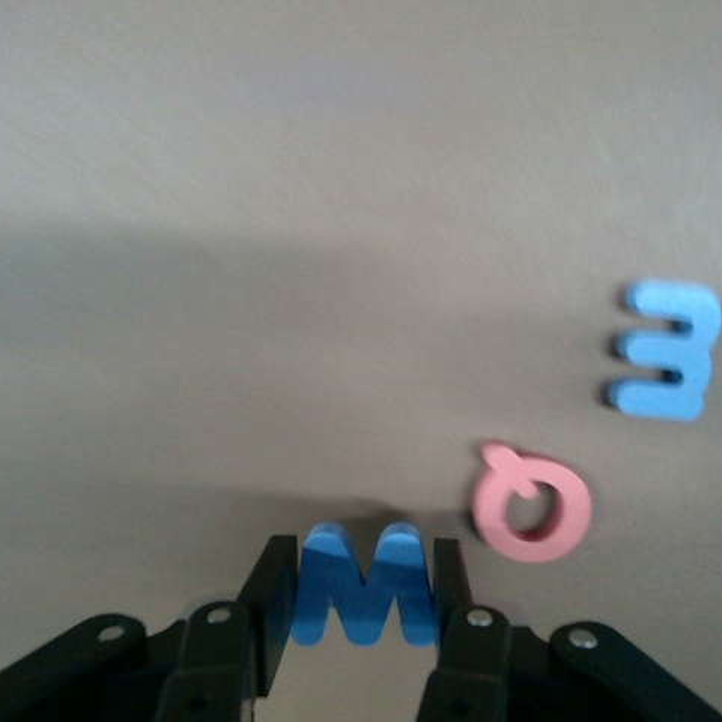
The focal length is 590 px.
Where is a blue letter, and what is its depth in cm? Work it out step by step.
Location: (677, 352)
Endpoints: (651, 416), (680, 283)
Size in the image = sqrt((680 - 651)^2 + (416 - 283)^2) = 136 px
True size: about 3.7 cm
Distance from the camera = focal length * true size / size in the image = 590 * 3.7 / 136 = 16.1 cm
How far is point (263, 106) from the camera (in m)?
0.15
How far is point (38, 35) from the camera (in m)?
0.15
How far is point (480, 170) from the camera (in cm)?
15.6
